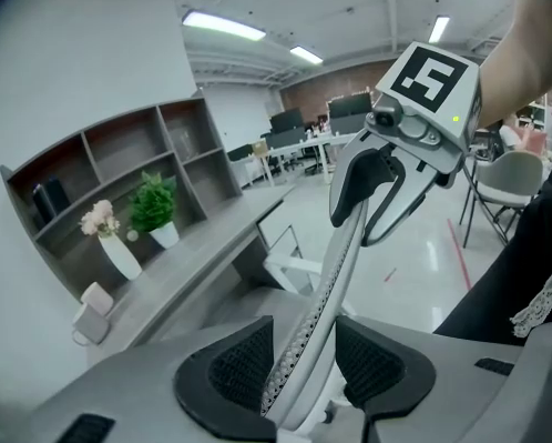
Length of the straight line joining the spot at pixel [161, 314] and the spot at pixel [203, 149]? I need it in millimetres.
around 812mm
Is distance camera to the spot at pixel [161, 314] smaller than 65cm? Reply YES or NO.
YES
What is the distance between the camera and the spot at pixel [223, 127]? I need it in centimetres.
around 373.5cm
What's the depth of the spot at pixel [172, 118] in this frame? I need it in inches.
around 28.2in
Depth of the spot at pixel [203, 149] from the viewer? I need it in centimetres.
around 86.7cm
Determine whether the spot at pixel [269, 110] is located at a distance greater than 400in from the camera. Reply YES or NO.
NO
